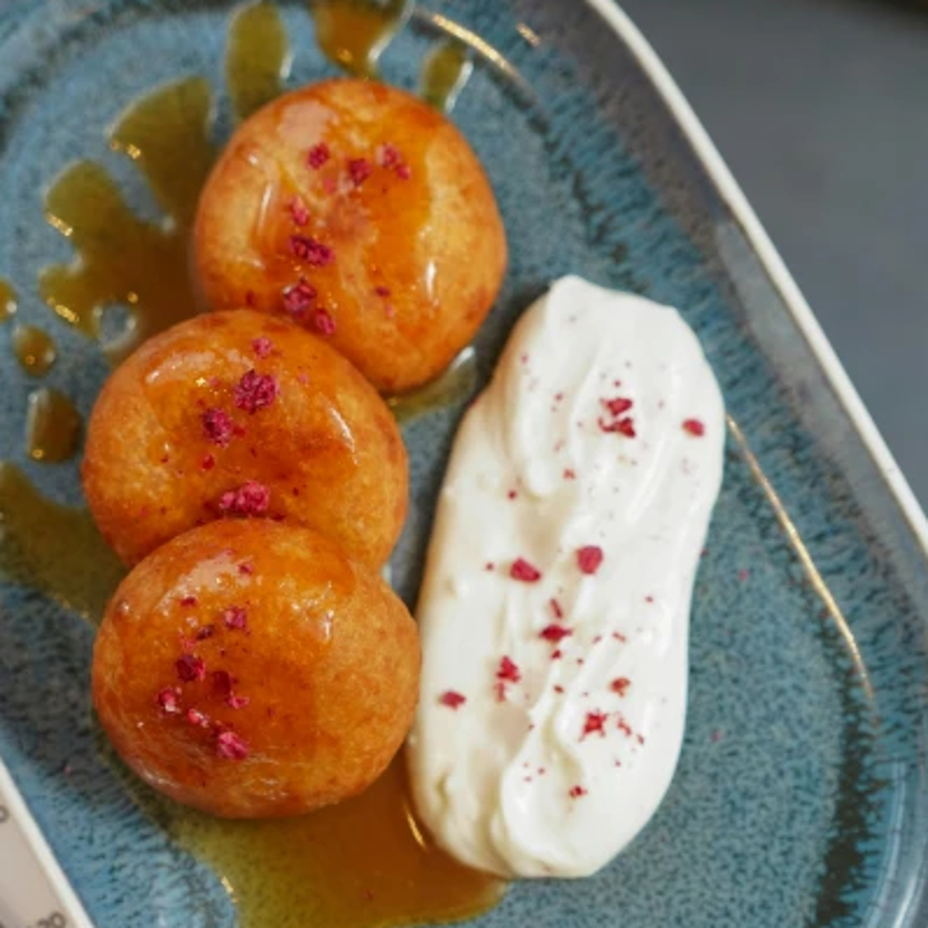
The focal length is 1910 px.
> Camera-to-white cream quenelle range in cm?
37.2
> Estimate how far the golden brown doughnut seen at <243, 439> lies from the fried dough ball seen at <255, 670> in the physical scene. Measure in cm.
4.3
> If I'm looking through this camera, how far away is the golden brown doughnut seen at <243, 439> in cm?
34.6
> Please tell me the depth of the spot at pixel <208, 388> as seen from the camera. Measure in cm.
34.4
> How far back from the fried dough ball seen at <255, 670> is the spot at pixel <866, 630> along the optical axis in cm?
5.2
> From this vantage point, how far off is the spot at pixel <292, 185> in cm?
35.8
